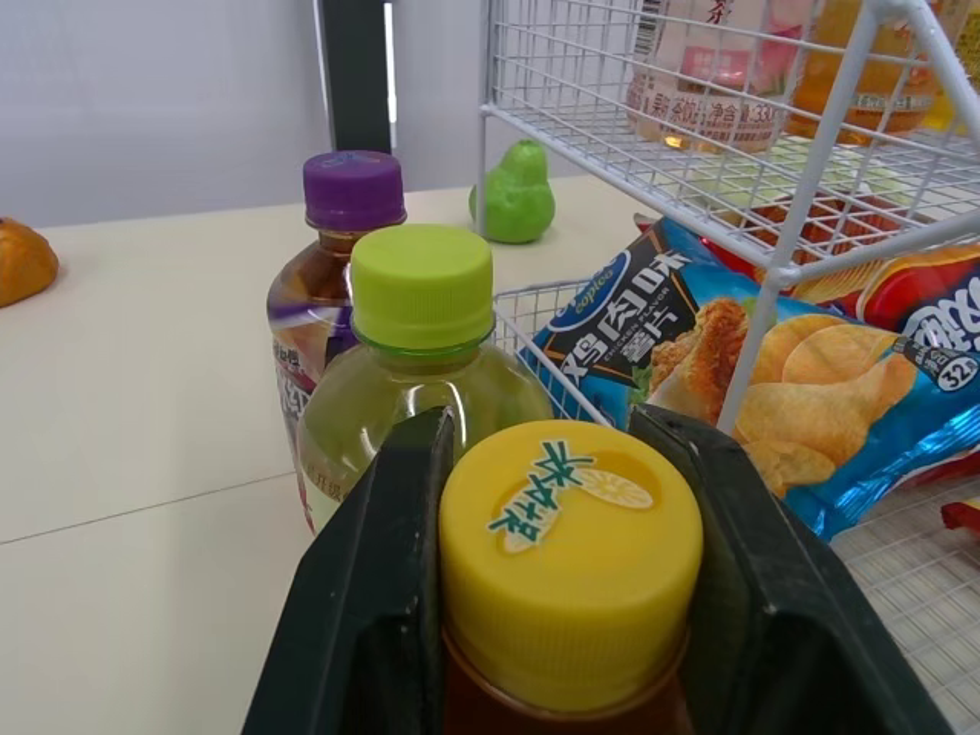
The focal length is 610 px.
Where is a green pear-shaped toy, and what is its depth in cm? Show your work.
Pixel: (512, 195)
Endpoints: (519, 243), (521, 142)
Apparent span = sqrt((521 - 519)^2 + (243 - 142)^2) = 101 px
True span: about 8.3 cm
Distance = focal length * true span / apparent span = 610 * 8.3 / 101 = 50.1 cm
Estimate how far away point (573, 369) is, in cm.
26.1
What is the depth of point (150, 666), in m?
0.205
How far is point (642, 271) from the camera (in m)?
0.259
